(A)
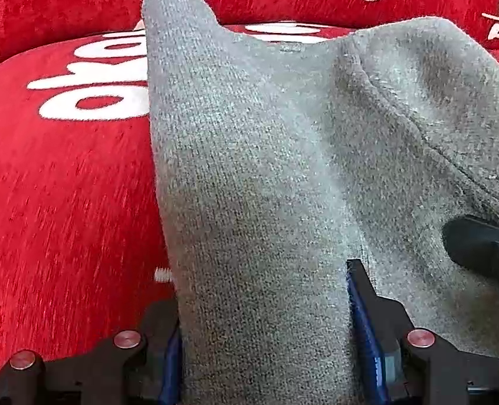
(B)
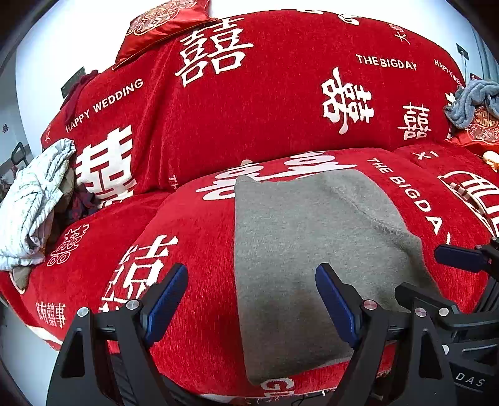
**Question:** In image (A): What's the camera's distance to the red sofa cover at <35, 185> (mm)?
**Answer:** Approx. 233 mm

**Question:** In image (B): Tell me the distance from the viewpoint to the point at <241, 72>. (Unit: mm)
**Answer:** Approx. 440 mm

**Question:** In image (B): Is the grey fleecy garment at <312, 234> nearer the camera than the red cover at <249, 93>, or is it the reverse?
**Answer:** The grey fleecy garment

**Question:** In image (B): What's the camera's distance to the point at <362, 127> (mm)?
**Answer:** Approx. 477 mm

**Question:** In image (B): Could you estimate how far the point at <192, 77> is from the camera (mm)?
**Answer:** Approx. 453 mm

